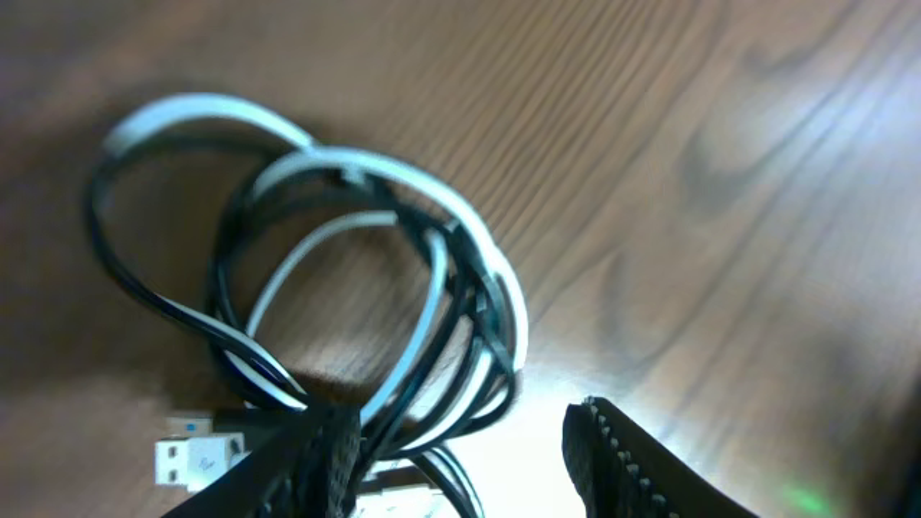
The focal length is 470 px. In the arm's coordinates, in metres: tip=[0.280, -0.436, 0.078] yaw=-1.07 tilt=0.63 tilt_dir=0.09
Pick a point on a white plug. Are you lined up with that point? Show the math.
White plug: pixel (193, 459)
Going straight down, the gripper lands at: (399, 375)
Gap right in the image ≈ -0.066 m
Gap up in the image ≈ -0.024 m
Image right, in the arm's axes = (cos(yaw), sin(yaw)) = (cos(-1.07), sin(-1.07)) = (0.480, -0.877)
Image up, in the arm's axes = (-sin(yaw), cos(yaw)) = (0.877, 0.480)
Move = gap right · image right + gap up · image up = -0.066 · (0.480, -0.877) + (-0.024) · (0.877, 0.480) = (-0.053, 0.046) m
New position = tip + move = (0.280, -0.436) + (-0.053, 0.046) = (0.227, -0.390) m
Distance to move = √((-0.053)² + 0.046²) = 0.070 m
Lined up (within 0.02 m)? 0.070 ≥ 0.02, so no
